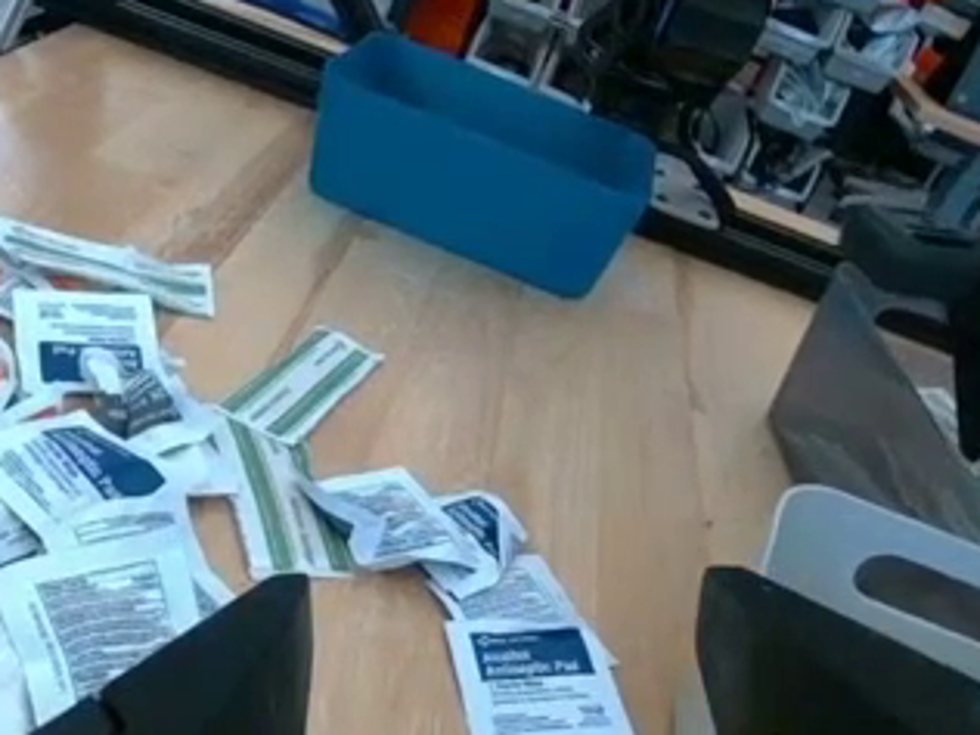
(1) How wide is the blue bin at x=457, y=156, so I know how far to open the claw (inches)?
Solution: About 6.9 in
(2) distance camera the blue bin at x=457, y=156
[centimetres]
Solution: About 52.4 cm
